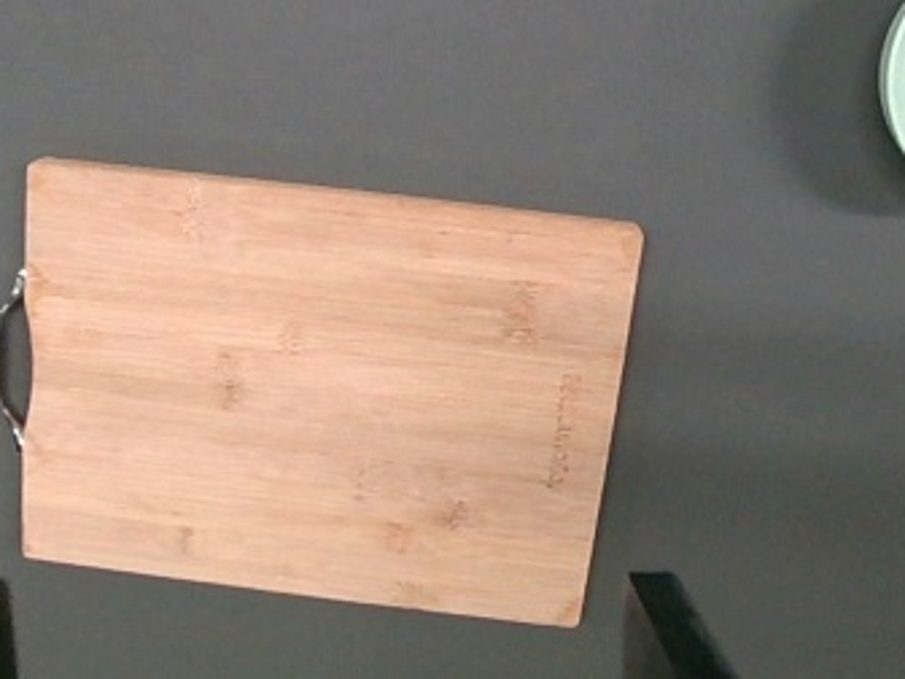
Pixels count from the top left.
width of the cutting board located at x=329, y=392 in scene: 32.8 centimeters
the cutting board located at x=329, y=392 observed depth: 57.9 centimeters
